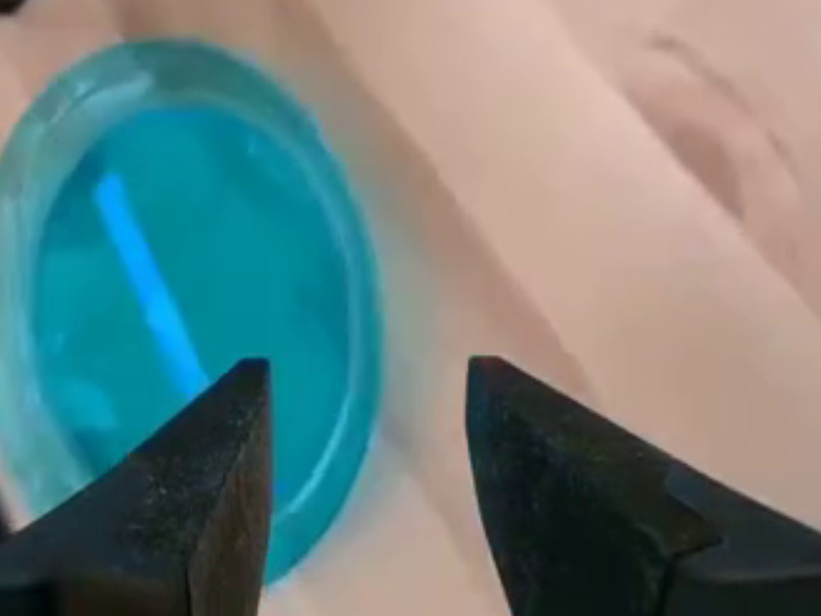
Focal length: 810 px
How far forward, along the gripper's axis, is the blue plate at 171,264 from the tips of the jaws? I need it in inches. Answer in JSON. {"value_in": 5.0}
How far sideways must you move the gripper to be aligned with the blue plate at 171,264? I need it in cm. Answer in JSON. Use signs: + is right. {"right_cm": -4.9}
